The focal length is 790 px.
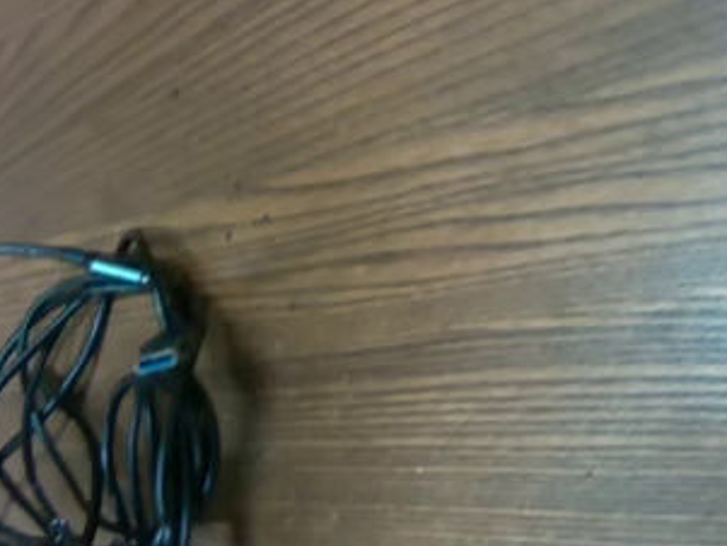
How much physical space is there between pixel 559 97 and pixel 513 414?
0.105m

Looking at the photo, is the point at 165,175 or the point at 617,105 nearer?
the point at 617,105

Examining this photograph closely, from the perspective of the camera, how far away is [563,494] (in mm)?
238

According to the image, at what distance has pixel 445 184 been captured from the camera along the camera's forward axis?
276 mm

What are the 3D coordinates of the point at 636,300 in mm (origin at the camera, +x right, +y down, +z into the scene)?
(83, 8, 229)

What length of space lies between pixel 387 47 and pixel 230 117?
0.083 metres

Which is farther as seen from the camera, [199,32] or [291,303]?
[199,32]

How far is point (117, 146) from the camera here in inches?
15.53

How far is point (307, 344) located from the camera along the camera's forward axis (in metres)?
0.308

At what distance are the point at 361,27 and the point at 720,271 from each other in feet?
0.551

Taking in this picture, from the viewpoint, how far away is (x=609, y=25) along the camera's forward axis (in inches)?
9.60

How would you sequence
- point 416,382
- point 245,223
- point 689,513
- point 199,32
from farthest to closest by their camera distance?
1. point 199,32
2. point 245,223
3. point 416,382
4. point 689,513

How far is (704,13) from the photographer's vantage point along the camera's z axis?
225 millimetres

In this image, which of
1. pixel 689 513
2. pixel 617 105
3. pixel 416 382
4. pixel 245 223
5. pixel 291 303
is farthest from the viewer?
pixel 245 223

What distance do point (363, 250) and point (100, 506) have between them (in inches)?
6.71

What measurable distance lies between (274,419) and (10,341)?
0.535ft

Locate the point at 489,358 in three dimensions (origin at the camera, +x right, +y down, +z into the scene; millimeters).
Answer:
(43, 29, 259)

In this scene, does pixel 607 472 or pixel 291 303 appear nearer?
pixel 607 472

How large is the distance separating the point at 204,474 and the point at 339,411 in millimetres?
59

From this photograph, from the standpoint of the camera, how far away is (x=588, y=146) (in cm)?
24.4

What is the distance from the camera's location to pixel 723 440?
8.23 inches

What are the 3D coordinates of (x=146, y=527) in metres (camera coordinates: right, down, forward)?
(-0.086, 0.103, 0.330)

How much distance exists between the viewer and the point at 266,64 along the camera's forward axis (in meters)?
0.338
